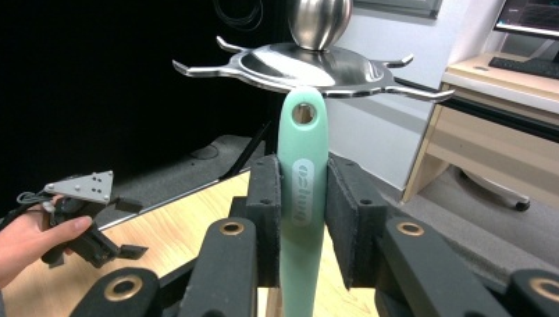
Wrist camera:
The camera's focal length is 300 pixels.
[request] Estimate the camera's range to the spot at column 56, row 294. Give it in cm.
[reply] Depth: 44.6 cm.
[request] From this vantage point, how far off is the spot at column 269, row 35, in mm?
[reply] 1697 mm from the camera.
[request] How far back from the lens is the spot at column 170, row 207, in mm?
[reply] Maybe 627 mm.
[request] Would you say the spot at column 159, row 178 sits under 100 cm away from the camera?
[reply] no
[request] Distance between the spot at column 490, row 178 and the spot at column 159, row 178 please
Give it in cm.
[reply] Around 161.9 cm.
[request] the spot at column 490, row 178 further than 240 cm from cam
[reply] no
